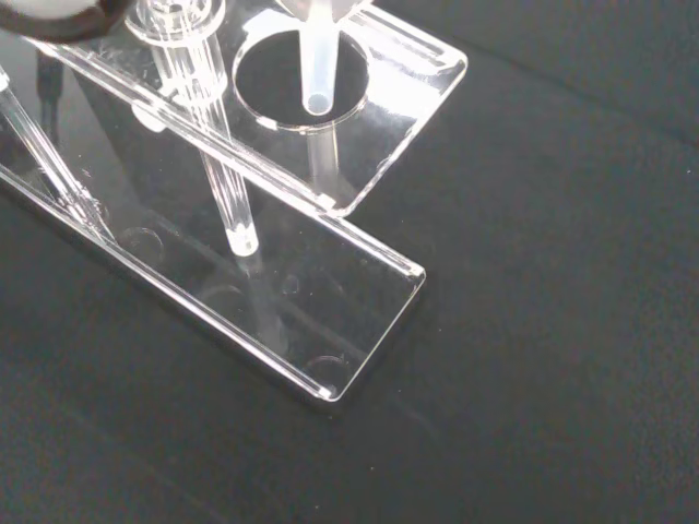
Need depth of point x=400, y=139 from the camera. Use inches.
roughly 8.1 inches
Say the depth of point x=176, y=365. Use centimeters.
roughly 36.7 centimeters
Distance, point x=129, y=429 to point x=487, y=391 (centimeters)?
roughly 19.0 centimeters
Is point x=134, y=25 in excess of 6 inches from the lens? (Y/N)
Y
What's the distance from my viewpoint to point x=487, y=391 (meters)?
roughly 0.361 meters
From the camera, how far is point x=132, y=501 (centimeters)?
roughly 33.5 centimeters
